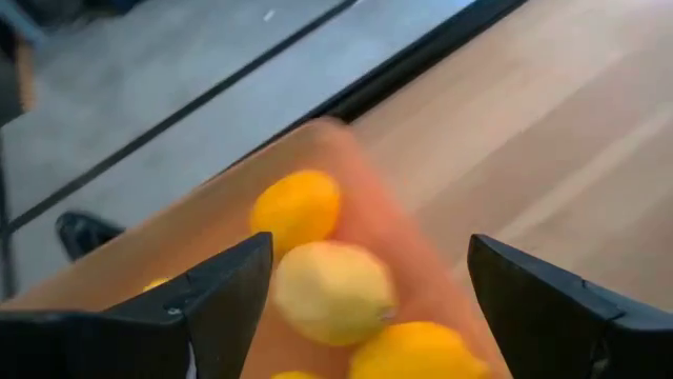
Q: In this wrist-cam shot, is the yellow lemon at (296,210) right of the fingers? Reply YES or NO.
A: NO
Q: if the hand moves 80 millimeters straight ahead, does it still fall short of the yellow lemon at (296,210)
Reply YES or NO.
A: YES
